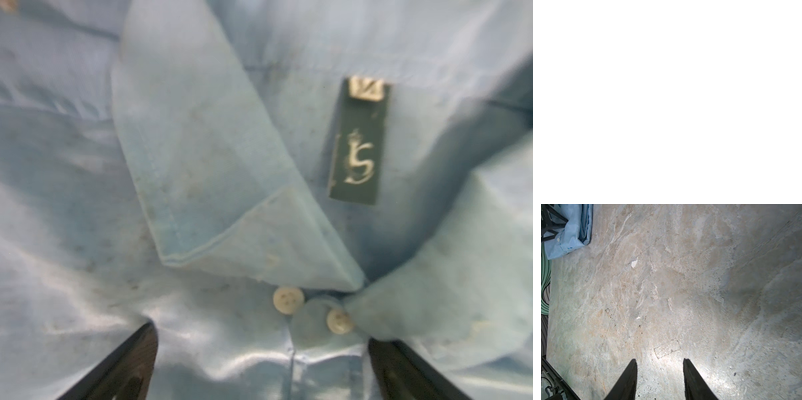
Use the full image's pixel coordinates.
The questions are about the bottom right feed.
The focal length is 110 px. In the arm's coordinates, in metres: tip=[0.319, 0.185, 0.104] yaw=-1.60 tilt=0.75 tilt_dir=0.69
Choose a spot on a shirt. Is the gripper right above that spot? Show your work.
Shirt: at (572, 238)
Spot straight below the gripper: (690, 338)
Error right in the picture ≈ -0.338 m
Error up in the picture ≈ 0.248 m
Picture right, in the arm's axes = (cos(yaw), sin(yaw)) = (cos(-1.60), sin(-1.60)) = (-0.029, -1.000)
Picture up, in the arm's axes = (-sin(yaw), cos(yaw)) = (1.000, -0.029)
Move = error right × picture right + error up × picture up = -0.338 × (-0.029, -1.000) + 0.248 × (1.000, -0.029) = (0.258, 0.331) m
Goal = tip + move = (0.319, 0.185) + (0.258, 0.331) = (0.577, 0.516) m
Distance to move = √(0.258² + 0.331²) = 0.420 m
Lined up (within 0.02 m)? 0.420 ≥ 0.02, so no
